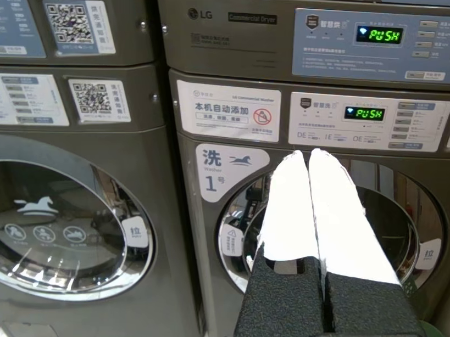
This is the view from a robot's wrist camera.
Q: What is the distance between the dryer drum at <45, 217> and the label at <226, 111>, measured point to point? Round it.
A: ~22 inches
